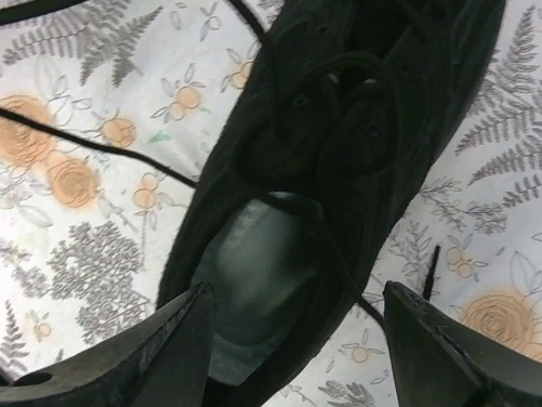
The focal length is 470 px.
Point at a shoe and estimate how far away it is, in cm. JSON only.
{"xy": [383, 33], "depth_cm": 17.2}
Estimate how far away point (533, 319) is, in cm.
26.2
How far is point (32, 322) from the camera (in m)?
0.278
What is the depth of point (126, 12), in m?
0.252
